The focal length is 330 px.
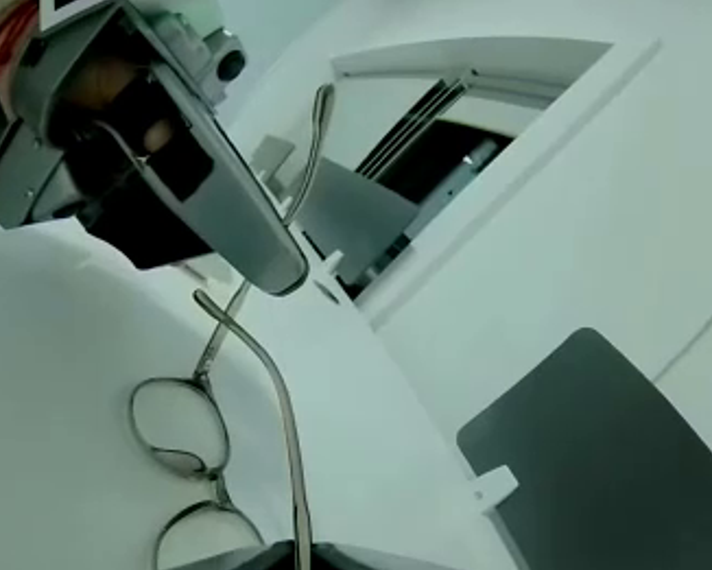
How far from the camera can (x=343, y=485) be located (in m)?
0.196

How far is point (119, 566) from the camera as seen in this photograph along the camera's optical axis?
6.2 centimetres

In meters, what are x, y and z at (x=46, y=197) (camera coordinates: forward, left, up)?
(0.118, 0.138, 0.051)

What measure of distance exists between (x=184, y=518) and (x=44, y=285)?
146mm

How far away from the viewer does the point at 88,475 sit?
0.265ft

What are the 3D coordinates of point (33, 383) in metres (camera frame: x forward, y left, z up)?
(0.091, 0.128, -0.031)

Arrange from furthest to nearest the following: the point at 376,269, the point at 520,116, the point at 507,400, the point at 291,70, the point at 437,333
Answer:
the point at 291,70
the point at 520,116
the point at 376,269
the point at 437,333
the point at 507,400

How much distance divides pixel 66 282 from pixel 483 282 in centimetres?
69.9

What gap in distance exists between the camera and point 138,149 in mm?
118

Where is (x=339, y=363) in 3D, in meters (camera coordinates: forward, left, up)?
(0.384, 0.018, -0.092)

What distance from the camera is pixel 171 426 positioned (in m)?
0.131

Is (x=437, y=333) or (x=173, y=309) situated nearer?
(x=173, y=309)

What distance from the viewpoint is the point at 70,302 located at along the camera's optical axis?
0.142 m

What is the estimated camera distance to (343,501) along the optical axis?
0.182 metres

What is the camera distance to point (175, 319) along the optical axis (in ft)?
0.673

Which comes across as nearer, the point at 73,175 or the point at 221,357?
the point at 73,175

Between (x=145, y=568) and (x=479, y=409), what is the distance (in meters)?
0.586

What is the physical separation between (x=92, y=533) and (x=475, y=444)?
0.449 meters

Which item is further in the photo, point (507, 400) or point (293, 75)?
point (293, 75)

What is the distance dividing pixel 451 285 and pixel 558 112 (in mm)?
528

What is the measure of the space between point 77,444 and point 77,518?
3.1 cm

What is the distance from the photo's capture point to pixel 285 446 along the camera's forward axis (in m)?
0.184

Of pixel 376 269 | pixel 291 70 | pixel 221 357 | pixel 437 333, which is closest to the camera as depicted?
pixel 221 357
